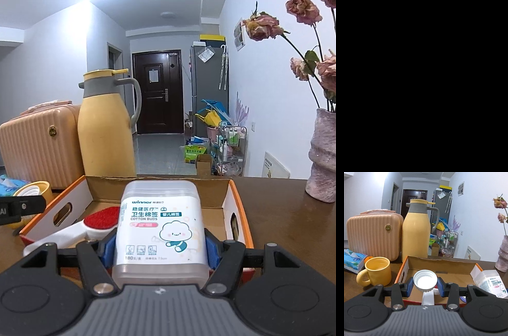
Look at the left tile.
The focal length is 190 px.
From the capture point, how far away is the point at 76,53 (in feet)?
7.17

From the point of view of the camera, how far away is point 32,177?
0.47 m

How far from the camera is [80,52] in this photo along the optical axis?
7.165 feet

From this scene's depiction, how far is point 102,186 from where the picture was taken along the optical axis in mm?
419

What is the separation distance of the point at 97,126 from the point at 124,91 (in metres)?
3.83

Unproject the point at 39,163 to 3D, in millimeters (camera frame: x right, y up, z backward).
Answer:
(-354, 22, -450)

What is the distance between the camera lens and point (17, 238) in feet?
0.97

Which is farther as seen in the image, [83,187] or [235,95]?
[235,95]

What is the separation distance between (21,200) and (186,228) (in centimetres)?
11.7

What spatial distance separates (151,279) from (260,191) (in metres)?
0.45

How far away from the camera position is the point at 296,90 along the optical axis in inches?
33.30

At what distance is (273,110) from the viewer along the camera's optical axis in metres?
1.20

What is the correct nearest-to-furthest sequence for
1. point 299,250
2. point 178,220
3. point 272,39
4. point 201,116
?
point 178,220
point 299,250
point 272,39
point 201,116

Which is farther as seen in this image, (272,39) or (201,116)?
(201,116)

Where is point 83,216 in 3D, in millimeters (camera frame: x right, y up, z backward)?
(-183, -101, -379)

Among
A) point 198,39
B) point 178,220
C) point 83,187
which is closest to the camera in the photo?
point 178,220

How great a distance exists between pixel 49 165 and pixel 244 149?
185.2 cm

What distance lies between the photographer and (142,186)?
6.05 inches

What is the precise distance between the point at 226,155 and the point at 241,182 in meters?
1.54

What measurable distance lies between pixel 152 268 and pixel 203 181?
294mm

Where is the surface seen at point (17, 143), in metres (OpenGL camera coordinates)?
(-0.433, 0.084, -0.430)

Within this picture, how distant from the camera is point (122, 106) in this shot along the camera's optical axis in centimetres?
44.1

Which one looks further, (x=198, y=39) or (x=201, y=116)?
(x=198, y=39)
